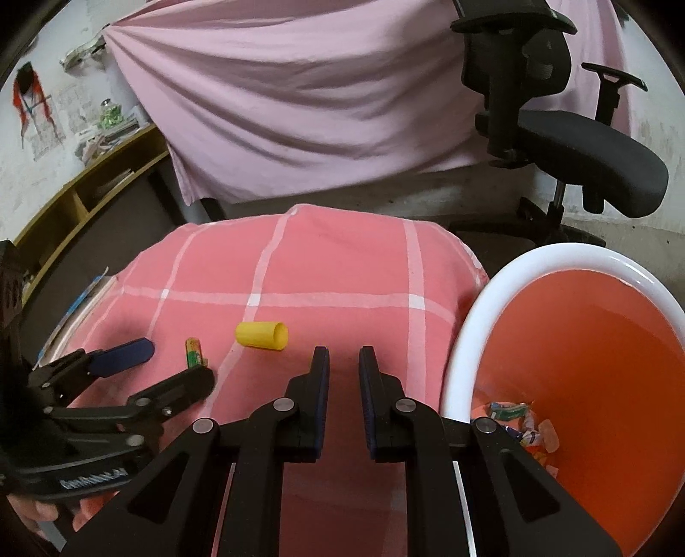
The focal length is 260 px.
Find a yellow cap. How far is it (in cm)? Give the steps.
Pixel: (262, 335)
Opposite edges: (260, 349), (262, 321)
Span in pixels = sqrt((262 - 260)^2 + (349 - 321)^2) = 28 px
Real span ≈ 1.6 cm
Distance from the camera = focal length * real span / span in pixels = 260 * 1.6 / 28 = 14.9 cm
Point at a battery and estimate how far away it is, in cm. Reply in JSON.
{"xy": [194, 351], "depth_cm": 14.9}
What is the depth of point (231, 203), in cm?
98.1
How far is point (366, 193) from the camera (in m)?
0.968
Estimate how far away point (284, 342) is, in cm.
14.2
